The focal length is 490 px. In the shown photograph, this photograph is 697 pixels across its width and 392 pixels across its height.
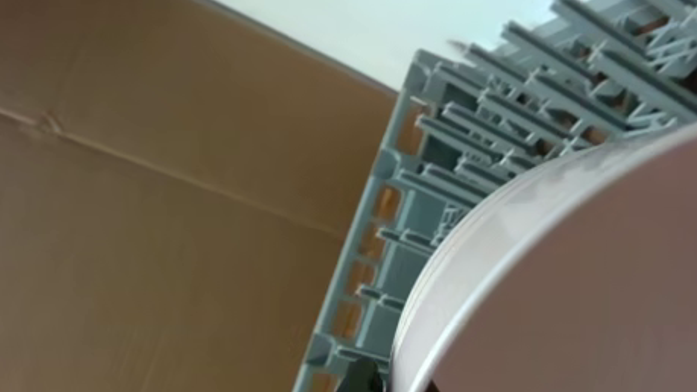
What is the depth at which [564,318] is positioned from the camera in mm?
135

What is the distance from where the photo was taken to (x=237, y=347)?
0.638 meters

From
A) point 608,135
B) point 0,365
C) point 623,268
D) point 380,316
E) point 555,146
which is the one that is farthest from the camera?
point 0,365

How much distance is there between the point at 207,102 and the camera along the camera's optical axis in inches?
24.92

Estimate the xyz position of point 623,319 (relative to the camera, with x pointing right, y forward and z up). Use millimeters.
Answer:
(82, 139, -37)

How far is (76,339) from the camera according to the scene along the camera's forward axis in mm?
588

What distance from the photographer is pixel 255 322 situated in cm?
64.4

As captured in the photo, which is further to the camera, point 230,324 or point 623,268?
point 230,324

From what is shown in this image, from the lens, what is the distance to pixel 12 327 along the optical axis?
1.874 feet

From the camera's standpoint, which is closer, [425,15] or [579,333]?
[579,333]

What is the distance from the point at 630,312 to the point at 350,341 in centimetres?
35.6

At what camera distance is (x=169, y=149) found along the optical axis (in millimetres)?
619

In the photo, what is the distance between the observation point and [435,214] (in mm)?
487

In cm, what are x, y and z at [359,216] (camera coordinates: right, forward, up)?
(1.1, 47.6, -2.0)

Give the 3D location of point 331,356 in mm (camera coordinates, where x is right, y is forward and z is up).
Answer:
(-15, 461, -150)

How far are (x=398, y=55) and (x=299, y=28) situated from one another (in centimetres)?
13.2

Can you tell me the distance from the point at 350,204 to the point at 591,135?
0.387 meters

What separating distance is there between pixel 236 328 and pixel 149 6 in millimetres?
408

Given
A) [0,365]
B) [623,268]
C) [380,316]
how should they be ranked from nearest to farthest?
[623,268] < [380,316] < [0,365]

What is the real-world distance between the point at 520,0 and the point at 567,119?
0.117 metres

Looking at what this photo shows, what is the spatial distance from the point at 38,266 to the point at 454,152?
1.573ft

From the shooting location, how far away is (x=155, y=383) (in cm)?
61.0

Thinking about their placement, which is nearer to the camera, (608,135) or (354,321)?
(608,135)
